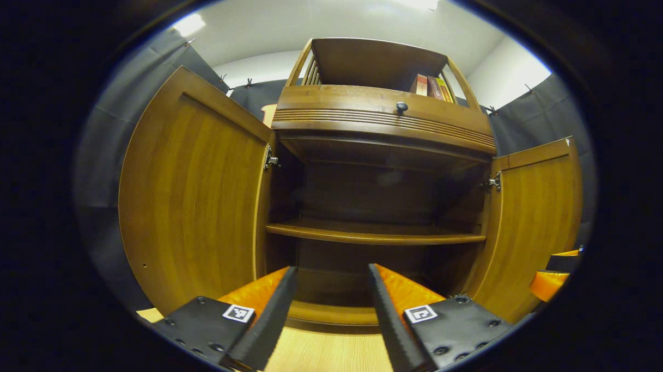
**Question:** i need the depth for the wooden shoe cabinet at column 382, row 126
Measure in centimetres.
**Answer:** 34

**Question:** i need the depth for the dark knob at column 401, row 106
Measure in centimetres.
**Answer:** 33

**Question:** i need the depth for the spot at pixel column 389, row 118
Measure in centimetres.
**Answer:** 34

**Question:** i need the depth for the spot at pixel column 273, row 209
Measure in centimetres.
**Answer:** 41

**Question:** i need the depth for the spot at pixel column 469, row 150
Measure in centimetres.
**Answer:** 32

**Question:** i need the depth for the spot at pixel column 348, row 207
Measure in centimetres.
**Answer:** 67

